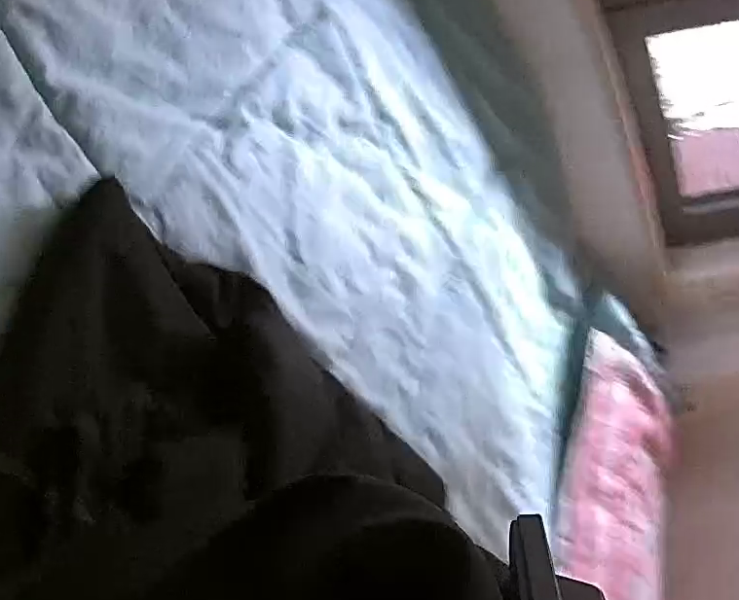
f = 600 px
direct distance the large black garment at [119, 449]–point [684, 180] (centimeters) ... 125.7
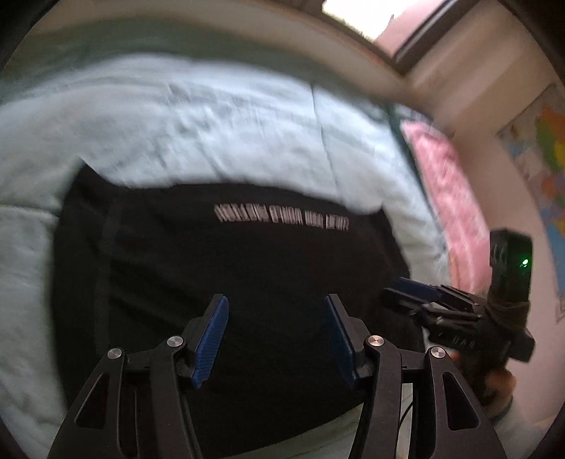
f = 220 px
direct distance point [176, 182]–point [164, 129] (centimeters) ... 12.0
